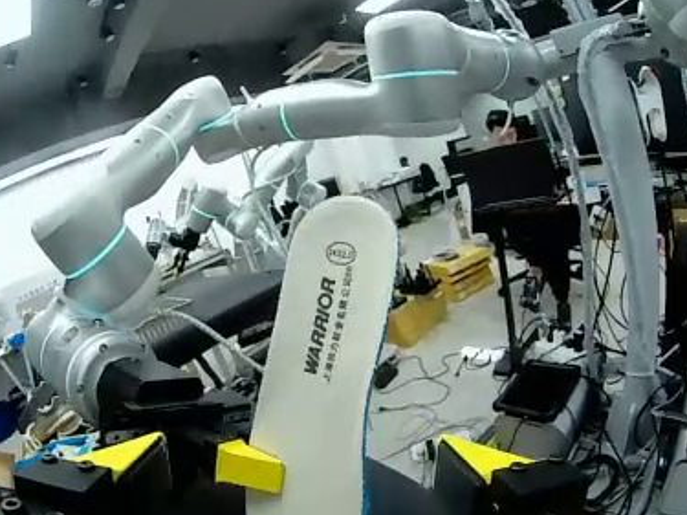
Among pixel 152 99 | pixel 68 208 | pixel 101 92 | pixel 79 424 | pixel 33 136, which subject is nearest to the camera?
pixel 68 208

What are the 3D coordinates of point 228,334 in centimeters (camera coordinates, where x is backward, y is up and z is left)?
(-127.1, -26.1, 39.6)

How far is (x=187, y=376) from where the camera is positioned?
273mm

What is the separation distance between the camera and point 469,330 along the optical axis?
7.207 ft

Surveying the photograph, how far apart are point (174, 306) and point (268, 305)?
34.2 cm

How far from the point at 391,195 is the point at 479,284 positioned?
3724 millimetres

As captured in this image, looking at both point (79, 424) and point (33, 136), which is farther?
point (33, 136)

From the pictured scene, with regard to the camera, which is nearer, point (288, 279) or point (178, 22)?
point (288, 279)

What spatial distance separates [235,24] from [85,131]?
2181 millimetres

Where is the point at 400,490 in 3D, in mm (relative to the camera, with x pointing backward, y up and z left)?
(-319, -219, -59)

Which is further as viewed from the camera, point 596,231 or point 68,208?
point 596,231

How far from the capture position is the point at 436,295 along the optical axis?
242.6cm

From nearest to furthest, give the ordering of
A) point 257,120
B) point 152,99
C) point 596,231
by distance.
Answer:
point 257,120, point 596,231, point 152,99

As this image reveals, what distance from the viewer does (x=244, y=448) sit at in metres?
0.204

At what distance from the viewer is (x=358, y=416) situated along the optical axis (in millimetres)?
176

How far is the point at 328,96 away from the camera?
504 mm

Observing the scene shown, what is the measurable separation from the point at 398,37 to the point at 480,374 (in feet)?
5.405

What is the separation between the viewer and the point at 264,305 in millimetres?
1374

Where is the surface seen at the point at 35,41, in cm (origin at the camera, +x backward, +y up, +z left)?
(-224.8, 209.9, 264.6)

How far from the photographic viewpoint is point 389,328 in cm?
224.7

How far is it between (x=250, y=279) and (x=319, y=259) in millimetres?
1511

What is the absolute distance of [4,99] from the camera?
2.712m

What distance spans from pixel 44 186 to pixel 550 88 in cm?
486.6
